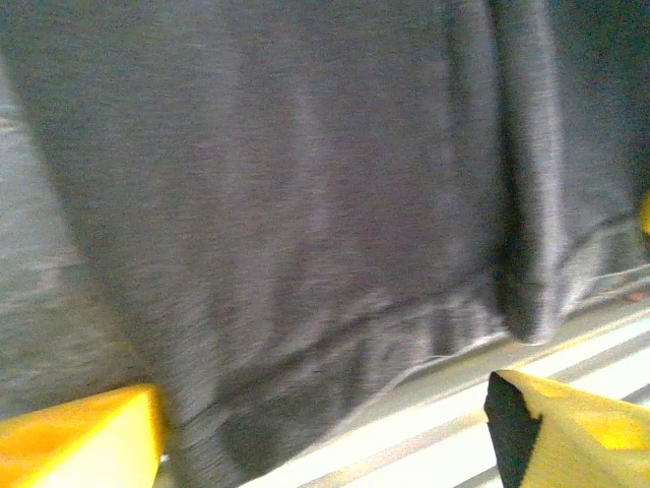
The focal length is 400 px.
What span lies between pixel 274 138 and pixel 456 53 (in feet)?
0.21

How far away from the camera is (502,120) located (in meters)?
0.13

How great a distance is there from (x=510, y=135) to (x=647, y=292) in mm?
120

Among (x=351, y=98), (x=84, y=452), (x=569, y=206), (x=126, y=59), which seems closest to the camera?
(x=84, y=452)

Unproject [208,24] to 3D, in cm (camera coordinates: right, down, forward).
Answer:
(-2.6, -5.1, 9.1)

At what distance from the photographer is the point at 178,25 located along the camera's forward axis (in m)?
0.09

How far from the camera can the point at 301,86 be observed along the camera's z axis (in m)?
0.10

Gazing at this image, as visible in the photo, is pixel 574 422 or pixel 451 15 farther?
pixel 451 15

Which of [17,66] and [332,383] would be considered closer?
[17,66]

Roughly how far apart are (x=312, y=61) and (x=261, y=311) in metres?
0.07

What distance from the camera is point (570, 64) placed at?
14.2 centimetres

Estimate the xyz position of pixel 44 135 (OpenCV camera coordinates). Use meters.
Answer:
(-0.057, -0.023, 0.082)

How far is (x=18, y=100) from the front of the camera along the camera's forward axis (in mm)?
79

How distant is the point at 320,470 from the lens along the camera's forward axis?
0.12 m

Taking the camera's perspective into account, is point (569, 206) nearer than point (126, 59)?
No

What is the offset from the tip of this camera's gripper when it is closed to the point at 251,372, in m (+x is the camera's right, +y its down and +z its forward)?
(-0.019, -0.002, 0.009)

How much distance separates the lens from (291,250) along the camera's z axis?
0.11 meters

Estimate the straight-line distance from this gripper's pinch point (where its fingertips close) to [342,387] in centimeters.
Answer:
2.3

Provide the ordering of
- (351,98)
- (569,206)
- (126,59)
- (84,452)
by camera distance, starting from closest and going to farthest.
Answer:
(84,452), (126,59), (351,98), (569,206)

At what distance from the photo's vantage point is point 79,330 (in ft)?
0.30

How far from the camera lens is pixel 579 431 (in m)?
0.06

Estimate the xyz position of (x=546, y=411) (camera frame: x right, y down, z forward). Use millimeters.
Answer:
(40, 29, 70)

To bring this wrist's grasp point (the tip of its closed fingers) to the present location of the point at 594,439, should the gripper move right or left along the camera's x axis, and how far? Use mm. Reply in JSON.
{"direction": "right", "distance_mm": 41}

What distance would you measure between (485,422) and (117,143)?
0.512 feet

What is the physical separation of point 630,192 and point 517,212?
0.08 meters

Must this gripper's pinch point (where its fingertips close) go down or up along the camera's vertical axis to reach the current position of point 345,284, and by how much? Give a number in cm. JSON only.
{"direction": "up", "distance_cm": 2.3}

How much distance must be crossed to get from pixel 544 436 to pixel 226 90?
0.320 feet
